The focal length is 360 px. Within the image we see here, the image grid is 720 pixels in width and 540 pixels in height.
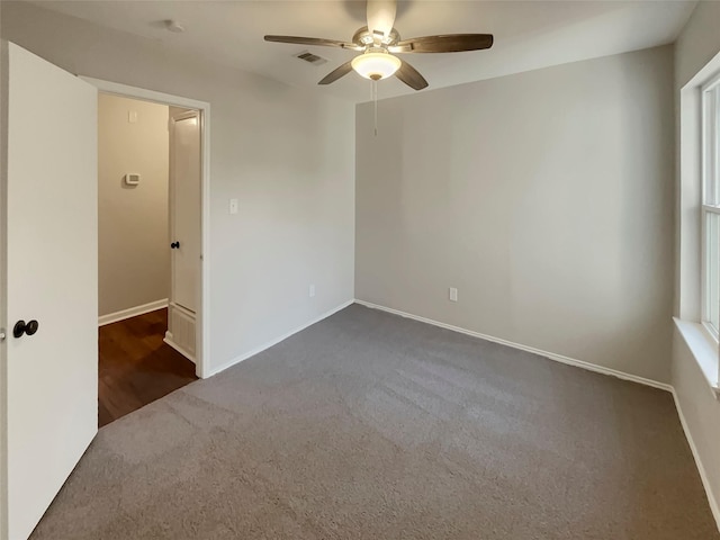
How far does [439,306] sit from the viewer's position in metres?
3.91

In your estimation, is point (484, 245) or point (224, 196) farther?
point (484, 245)

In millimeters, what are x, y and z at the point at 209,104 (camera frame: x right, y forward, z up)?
(-1109, 2689, 1225)

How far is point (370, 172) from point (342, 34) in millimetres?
2005

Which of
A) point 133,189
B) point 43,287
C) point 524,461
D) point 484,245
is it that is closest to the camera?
point 43,287

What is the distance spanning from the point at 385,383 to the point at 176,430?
1.44 m

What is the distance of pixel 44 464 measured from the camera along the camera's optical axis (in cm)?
161

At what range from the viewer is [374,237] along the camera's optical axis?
4340 millimetres

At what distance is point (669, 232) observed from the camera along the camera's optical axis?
258 centimetres

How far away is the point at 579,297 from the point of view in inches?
118

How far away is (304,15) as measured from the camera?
2061 millimetres

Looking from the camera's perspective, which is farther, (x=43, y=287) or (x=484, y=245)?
(x=484, y=245)

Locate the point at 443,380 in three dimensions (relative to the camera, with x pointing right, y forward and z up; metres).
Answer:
(0.65, 2.82, -0.86)

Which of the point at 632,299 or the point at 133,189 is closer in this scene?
the point at 632,299

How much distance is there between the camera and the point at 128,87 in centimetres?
224

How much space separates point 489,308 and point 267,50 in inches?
114

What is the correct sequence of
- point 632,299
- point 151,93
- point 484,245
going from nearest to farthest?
point 151,93, point 632,299, point 484,245

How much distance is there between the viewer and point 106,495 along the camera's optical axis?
1.72 meters

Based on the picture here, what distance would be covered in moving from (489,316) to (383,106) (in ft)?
8.27

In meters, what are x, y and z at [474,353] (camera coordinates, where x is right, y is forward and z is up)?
(1.03, 3.29, -0.76)

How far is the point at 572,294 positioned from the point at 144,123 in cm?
475

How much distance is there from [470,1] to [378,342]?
269 cm

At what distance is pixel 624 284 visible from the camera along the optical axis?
9.14 ft
